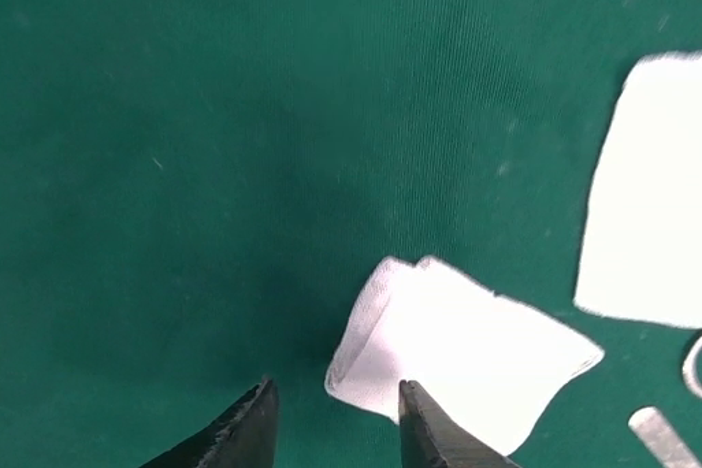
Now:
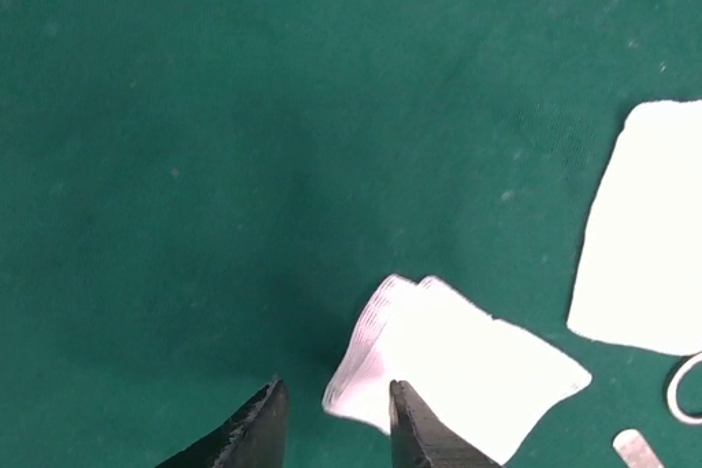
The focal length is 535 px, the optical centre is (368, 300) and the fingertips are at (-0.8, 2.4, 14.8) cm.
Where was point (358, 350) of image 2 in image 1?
[357, 334]
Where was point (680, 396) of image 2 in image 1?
[698, 370]
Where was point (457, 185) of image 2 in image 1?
[453, 156]
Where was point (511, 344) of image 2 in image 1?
[515, 323]
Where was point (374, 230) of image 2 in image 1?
[366, 212]
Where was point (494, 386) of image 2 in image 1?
[500, 368]
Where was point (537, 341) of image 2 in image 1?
[543, 319]
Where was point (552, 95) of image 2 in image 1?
[544, 60]
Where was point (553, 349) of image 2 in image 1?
[561, 326]
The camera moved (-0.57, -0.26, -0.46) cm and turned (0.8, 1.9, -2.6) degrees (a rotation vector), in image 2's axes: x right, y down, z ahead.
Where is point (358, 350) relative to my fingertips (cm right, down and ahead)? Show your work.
Match in image 1: (357, 334)
Lens distortion: small
Without the rotation = (357, 334) rotated by (-0.8, -1.9, 2.6) degrees = (338, 341)
Shift in x = 338 − 358 = -20 px
Pixels from centre = 338 − 368 = -30 px
Depth = (focal length × move right − pixels from centre × move ahead) / shift = (535 × (-0.57) − (-30) × (-0.46)) / (-20) = (-304.95 − 13.8) / (-20) = -318.75 / (-20) = 15.9 cm
Right of the camera = (x − centre x) × depth / focal length = (358 − 368) × 15.9 / 535 = -0.3 cm
Down from the camera = (y − centre y) × depth / focal length = (350 − 300) × 15.9 / 535 = 1.5 cm
Offset = (right, down, depth) − fingertips = (-0.3, 1.5, 15.9) − (-0.8, 2.4, 14.8) = (0.5, -0.9, 1.1) cm
Between the fingers? maybe
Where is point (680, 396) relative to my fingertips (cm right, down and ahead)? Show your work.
Match in image 1: (698, 370)
Lens distortion: small
Without the rotation = (698, 370) rotated by (-0.8, -1.9, 2.6) degrees = (671, 390)
Shift in x = 671 − 680 = -9 px, too small to triangulate
Depth ≈ 17.8 cm
Right of the camera = (x − centre x) × depth / focal length = (680 − 368) × 17.8 / 535 = 10.4 cm
Down from the camera = (y − centre y) × depth / focal length = (396 − 300) × 17.8 / 535 = 3.2 cm
Offset = (right, down, depth) − fingertips = (10.4, 3.2, 17.8) − (-0.8, 2.4, 14.8) = (11.2, 0.8, 3.0) cm
Between the fingers? no
